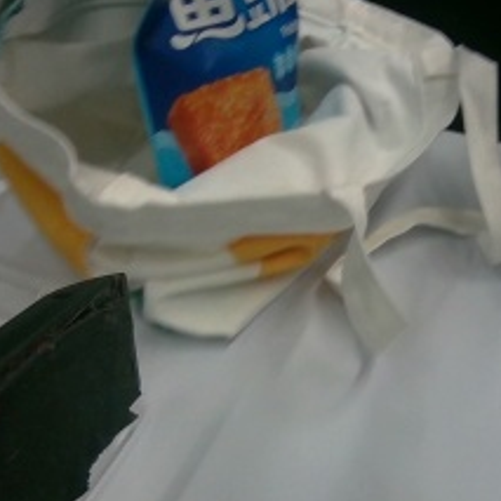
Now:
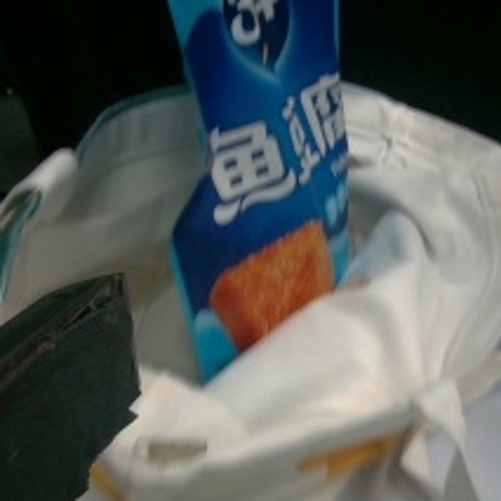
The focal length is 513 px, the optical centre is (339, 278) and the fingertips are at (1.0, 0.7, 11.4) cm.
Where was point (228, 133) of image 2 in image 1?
out of view
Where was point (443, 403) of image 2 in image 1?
[349, 195]
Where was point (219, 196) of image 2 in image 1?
[176, 27]
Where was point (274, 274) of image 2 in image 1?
[224, 108]
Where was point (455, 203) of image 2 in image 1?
[393, 78]
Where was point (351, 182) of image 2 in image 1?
[305, 58]
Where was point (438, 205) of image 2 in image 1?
[379, 79]
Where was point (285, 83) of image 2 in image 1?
out of view
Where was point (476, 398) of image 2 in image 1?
[396, 236]
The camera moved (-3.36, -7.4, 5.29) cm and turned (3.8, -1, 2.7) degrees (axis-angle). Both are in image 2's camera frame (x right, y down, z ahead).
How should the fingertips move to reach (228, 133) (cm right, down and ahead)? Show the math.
Match in image 1: out of view, so can't triangulate
Estimated depth ≈ 21.2 cm
Right of the camera = (x - centre x) · depth / focal length = (228 - 339) · 21.2 / 513 = -4.6 cm
Down from the camera = (y - centre y) · depth / focal length = (133 - 278) · 21.2 / 513 = -6.0 cm
From the fingertips = (right, down, depth) - fingertips = (-4.6, -6.0, 21.2) - (1.0, 0.7, 11.4) = (-5.6, -6.7, 9.8) cm
Between the fingers? no
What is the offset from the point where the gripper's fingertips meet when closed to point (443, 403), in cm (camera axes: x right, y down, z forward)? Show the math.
Match in image 1: (349, 195)
Lens distortion: small
Without the rotation = (349, 195) rotated by (-3.8, 1, -2.7) degrees = (355, 229)
Shift in y = 229 - 403 = -174 px
Pixels from centre = 229 - 278 = -49 px
Depth = (focal length · move down - pixels from centre · move ahead) / shift = (513 · (-7.4) - (-49) · 5.29) / (-174) = (-3796.2 - (-259.21)) / (-174) = -3536.99 / (-174) = 20.3 cm
Right of the camera = (x - centre x) · depth / focal length = (443 - 339) · 20.3 / 513 = 4.1 cm
Down from the camera = (y - centre y) · depth / focal length = (403 - 278) · 20.3 / 513 = 4.9 cm
From the fingertips = (right, down, depth) - fingertips = (4.1, 4.9, 20.3) - (1.0, 0.7, 11.4) = (3.1, 4.2, 8.9) cm
Between the fingers? no
